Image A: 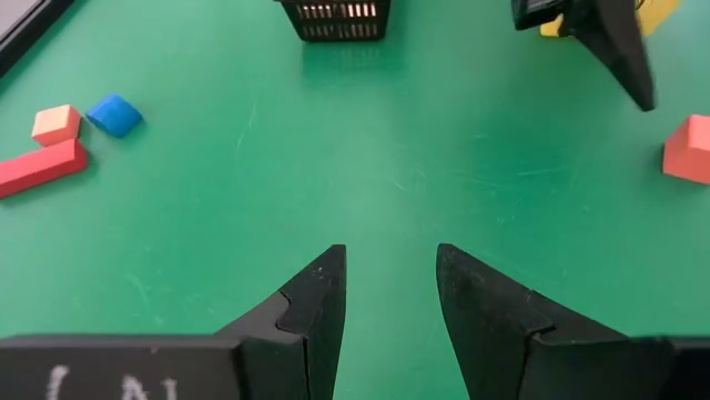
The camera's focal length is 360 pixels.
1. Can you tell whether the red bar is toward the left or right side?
Left
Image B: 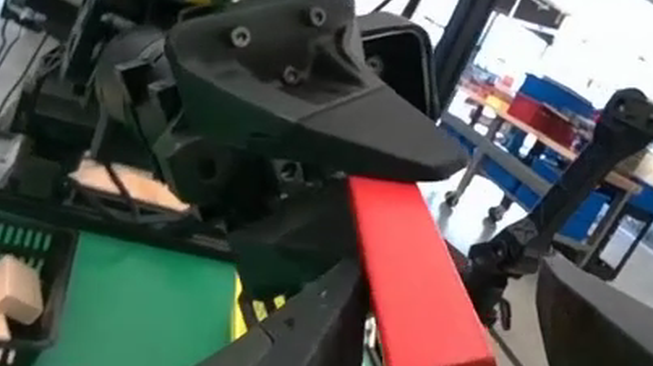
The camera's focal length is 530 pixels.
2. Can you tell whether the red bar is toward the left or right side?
Right
